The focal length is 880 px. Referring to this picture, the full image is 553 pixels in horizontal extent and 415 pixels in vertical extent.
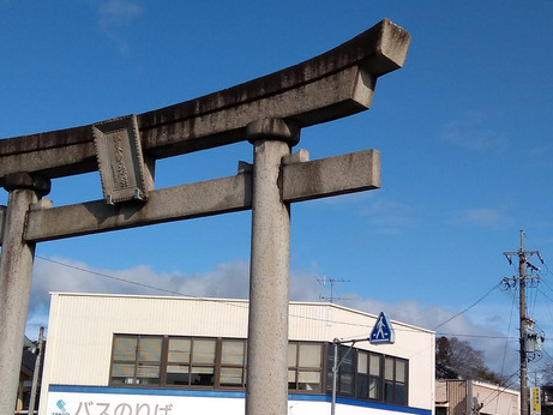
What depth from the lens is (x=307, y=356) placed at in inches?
1270

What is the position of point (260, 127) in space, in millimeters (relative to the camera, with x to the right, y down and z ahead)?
(-203, -1072, 11937)

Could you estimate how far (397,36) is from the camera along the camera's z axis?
10.8m

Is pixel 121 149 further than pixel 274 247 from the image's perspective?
Yes

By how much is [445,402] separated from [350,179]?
31.6 metres

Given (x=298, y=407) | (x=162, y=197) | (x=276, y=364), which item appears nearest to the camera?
(x=276, y=364)

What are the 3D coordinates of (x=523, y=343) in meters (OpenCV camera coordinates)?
(10.51, 5.79, 36.89)

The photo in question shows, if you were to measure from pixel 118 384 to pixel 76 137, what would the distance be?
19.6 metres

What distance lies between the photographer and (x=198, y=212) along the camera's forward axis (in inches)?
505

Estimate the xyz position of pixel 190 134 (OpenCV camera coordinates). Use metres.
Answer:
(-1.25, -1.06, 12.99)

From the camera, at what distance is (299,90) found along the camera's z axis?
38.1 feet

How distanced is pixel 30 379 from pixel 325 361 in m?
13.2

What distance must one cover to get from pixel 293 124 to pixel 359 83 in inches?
54.2

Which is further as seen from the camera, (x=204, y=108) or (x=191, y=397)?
(x=191, y=397)

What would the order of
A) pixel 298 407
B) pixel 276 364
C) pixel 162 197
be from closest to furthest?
pixel 276 364 < pixel 162 197 < pixel 298 407

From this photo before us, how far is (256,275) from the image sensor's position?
38.0 feet

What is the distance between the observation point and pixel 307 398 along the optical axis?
3096cm

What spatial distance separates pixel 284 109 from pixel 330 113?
2.19 ft

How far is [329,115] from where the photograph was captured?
11554mm

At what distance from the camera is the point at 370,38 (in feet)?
35.1

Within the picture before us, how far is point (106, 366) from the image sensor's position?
3268cm

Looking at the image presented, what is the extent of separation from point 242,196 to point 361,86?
2.41 meters

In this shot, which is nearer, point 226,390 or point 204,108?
point 204,108
